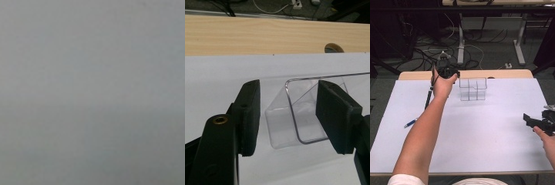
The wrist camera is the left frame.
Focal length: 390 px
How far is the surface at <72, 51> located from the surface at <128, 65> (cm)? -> 3.3cm
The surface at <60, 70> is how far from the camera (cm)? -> 21.7cm
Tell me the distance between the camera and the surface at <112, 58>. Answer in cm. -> 21.9cm
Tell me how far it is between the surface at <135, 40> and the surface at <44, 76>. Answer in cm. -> 5.6cm
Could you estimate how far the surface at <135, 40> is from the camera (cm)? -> 22.5cm
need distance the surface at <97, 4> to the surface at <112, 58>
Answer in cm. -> 4.2cm
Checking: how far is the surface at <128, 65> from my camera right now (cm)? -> 21.6cm
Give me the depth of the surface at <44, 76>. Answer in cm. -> 21.6cm
